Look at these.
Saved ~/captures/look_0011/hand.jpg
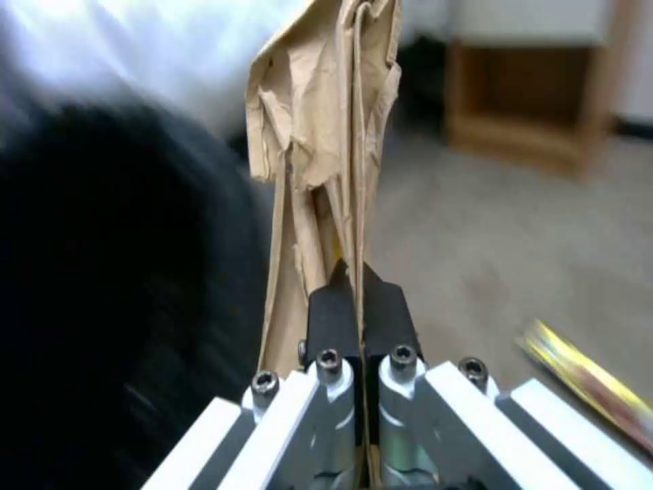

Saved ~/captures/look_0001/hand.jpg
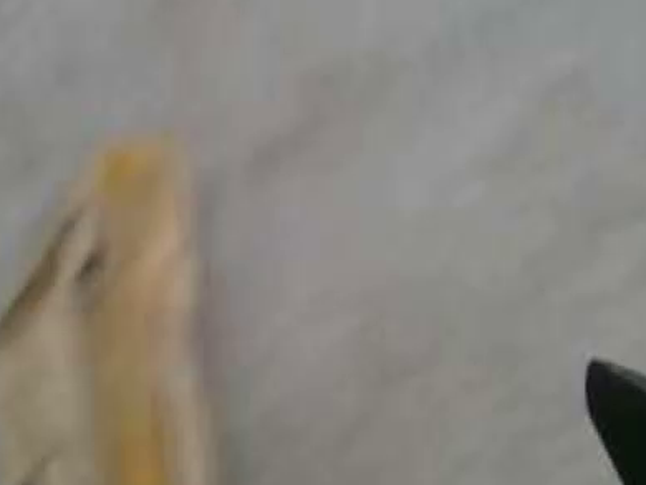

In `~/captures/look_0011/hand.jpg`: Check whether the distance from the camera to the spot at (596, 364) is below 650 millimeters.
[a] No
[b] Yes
[b] Yes
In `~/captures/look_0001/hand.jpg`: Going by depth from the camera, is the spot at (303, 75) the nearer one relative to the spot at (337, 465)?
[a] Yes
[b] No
[b] No
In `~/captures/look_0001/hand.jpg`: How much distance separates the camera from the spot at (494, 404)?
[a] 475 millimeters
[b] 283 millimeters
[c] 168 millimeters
[b] 283 millimeters
